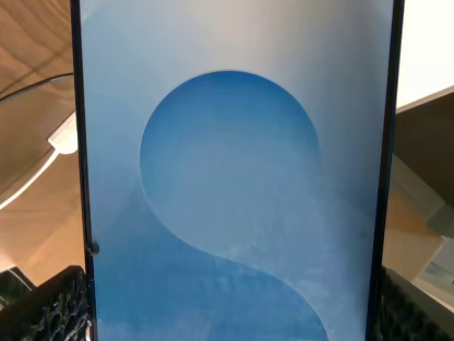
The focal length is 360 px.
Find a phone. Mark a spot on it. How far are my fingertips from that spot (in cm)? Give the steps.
Where the fingertips would meet: pixel (230, 286), depth ≈ 9.5 cm
Phone: pixel (237, 55), depth ≈ 8.2 cm
Forward = object depth − fingertip depth = 8.2 − 9.5 = -1.3 cm
Right of the fingertips ≈ 0.2 cm
Down from the fingertips ≈ -5.8 cm
Total distance = √(forward² + right² + down²) = √((-1.3)² + 0.2² + (-5.8)²) = 5.9 cm
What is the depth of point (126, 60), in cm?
8.4
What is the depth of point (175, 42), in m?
0.08
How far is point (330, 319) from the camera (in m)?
0.09
